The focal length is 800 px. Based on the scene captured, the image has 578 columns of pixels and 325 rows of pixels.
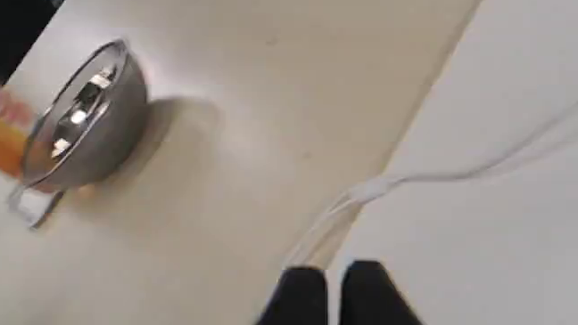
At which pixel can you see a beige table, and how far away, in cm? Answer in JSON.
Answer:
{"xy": [252, 18], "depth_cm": 105.4}

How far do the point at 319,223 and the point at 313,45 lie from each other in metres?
0.266

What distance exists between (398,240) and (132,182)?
0.539 meters

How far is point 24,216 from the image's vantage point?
1.309 meters

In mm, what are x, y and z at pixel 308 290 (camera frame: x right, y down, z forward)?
(3, 17, 109)

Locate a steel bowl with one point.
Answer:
(87, 115)

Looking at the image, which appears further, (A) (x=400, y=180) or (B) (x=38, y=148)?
(B) (x=38, y=148)

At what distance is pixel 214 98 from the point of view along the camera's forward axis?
1.004 m

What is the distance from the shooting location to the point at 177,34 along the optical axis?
1.247 metres

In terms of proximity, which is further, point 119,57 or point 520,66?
point 119,57

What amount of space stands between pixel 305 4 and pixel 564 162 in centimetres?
50.1

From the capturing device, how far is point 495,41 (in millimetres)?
641

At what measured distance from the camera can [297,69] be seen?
87.7 cm

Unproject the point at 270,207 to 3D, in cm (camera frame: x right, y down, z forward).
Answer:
(-1.7, 4.2, 75.7)

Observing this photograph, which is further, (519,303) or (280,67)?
(280,67)

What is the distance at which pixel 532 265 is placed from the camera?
491 mm

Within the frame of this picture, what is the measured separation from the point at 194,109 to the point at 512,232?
593mm

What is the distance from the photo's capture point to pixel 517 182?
537 mm

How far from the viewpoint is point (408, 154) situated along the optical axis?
25.35 inches
